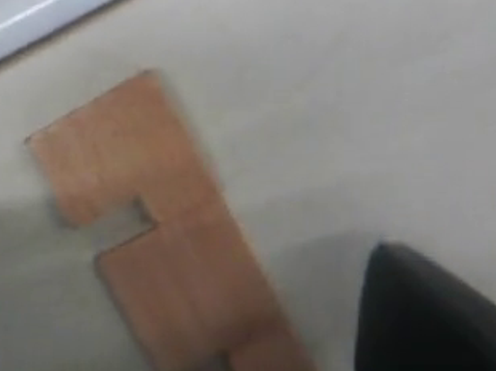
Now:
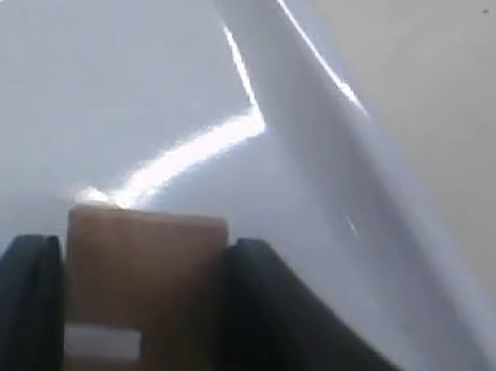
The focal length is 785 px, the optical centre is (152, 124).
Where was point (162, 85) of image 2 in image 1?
out of view
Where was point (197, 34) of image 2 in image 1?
out of view
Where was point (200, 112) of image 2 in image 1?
out of view
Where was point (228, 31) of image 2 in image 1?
out of view
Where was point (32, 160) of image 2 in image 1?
out of view
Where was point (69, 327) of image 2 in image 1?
moved
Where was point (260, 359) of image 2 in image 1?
on the gripper
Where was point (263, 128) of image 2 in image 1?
out of view
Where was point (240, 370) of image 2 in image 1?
on the gripper
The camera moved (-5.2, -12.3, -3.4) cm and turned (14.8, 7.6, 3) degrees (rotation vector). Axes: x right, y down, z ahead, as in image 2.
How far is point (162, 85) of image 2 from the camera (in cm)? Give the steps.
Match in image 1: out of view, so can't triangulate
Depth ~ 18.4 cm
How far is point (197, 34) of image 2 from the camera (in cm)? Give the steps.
Match in image 1: out of view, so can't triangulate
Depth ~ 18.7 cm
